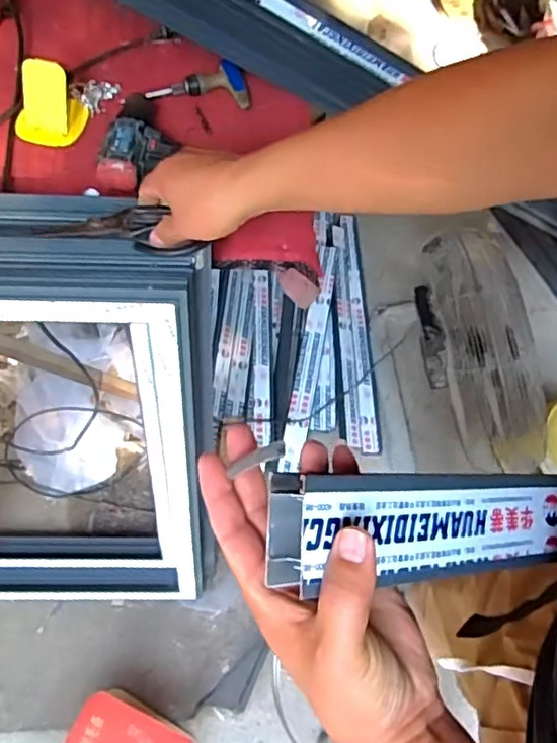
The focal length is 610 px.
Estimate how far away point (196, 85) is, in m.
0.860
